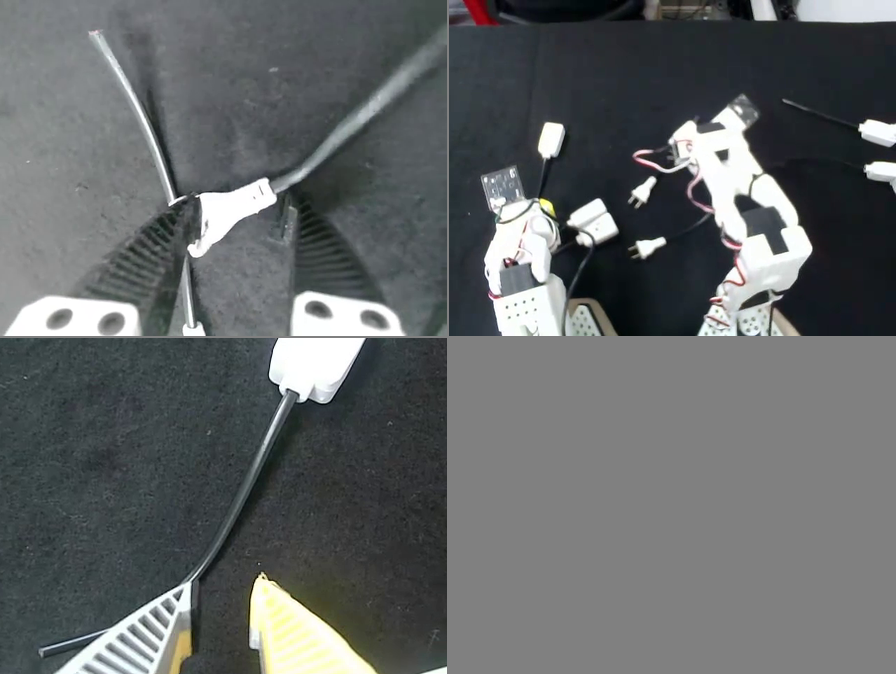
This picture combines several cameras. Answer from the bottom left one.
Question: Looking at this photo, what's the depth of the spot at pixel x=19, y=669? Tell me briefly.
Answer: The spot at pixel x=19, y=669 sits about 0.145 m away.

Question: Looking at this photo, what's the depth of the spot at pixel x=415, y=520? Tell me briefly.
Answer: The spot at pixel x=415, y=520 sits about 0.170 m away.

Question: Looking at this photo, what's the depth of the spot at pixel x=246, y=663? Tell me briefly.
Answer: The spot at pixel x=246, y=663 sits about 0.149 m away.

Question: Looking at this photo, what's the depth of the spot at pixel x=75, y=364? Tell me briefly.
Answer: The spot at pixel x=75, y=364 sits about 0.183 m away.

